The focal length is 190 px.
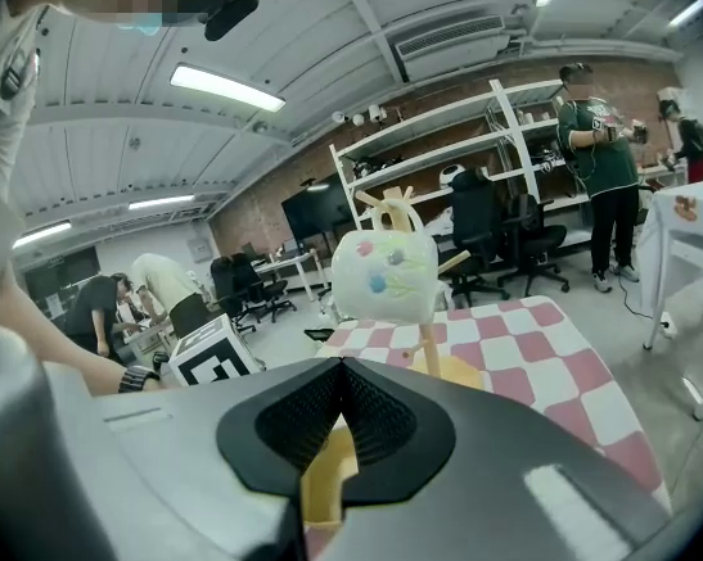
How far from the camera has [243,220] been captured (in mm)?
3902

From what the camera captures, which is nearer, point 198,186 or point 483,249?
point 483,249

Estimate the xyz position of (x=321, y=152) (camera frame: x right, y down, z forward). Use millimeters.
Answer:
(-458, -2022, 2659)

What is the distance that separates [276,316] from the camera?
283.7 cm

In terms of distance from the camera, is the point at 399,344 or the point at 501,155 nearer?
the point at 399,344

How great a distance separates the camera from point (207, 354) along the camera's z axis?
0.14 metres

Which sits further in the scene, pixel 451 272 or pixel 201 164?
pixel 201 164

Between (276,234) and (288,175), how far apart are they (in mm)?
1172

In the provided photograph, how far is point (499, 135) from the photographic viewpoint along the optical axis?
129.7cm

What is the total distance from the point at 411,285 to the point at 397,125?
7.339ft

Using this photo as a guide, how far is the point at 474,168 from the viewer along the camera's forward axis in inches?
50.76

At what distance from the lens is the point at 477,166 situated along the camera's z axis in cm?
189.9

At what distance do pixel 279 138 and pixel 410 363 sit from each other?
11.101 feet

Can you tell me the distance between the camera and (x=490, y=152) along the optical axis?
5.814 feet

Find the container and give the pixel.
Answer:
(327,480)

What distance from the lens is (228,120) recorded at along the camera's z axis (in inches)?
65.68

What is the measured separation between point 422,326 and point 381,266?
14.5cm

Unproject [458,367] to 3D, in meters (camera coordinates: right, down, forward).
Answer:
(0.195, 0.162, 0.319)
